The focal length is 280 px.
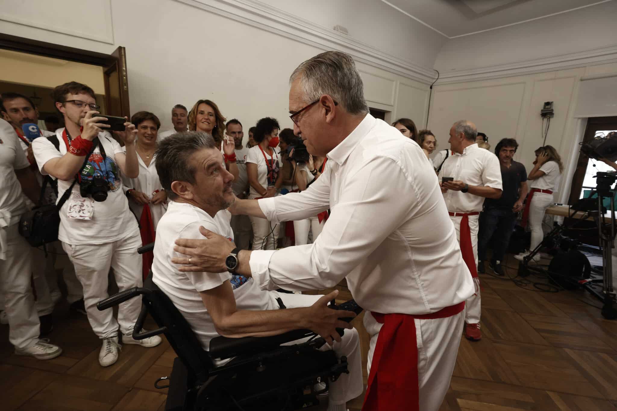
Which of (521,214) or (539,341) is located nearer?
(539,341)

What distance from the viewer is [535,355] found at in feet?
6.96

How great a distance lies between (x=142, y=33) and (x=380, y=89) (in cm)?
411

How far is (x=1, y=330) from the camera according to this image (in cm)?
216

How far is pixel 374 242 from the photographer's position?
81cm

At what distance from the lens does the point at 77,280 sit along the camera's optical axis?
241 cm

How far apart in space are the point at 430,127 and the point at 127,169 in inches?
258

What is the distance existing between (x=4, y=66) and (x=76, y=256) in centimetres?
214

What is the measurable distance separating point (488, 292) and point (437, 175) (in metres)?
1.42

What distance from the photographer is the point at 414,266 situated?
94cm

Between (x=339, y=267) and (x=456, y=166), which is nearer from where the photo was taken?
(x=339, y=267)

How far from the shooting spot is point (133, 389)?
167 cm

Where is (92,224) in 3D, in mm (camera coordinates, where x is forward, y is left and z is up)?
(1718, 1328, -117)

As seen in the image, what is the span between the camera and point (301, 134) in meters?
1.06

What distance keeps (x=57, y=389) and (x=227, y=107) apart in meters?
3.19

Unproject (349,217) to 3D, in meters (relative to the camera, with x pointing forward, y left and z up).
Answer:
(0.79, -0.12, -0.04)

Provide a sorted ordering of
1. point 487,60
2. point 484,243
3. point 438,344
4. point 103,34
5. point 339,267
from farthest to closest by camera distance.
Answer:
point 487,60, point 484,243, point 103,34, point 438,344, point 339,267

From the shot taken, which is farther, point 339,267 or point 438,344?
point 438,344

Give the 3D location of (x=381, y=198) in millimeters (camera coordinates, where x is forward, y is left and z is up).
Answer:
(790, -206, 20)

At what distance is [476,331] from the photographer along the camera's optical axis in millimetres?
2262

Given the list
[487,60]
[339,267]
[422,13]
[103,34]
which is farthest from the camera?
[487,60]

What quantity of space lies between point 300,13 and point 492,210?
12.5ft

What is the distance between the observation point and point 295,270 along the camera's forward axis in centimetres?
83
